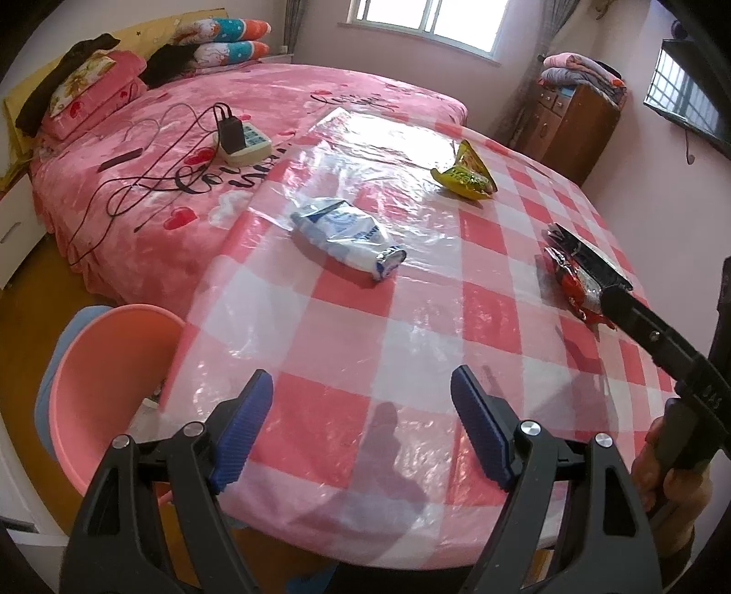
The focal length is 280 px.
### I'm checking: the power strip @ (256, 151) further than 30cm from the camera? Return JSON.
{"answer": true}

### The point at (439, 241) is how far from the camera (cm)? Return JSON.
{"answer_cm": 24.9}

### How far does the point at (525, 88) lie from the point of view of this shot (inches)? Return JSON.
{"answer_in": 62.7}

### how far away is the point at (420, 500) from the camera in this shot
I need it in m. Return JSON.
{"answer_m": 0.122}

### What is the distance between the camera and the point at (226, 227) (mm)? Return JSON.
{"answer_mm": 341}

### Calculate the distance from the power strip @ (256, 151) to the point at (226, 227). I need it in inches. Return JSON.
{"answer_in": 8.9}

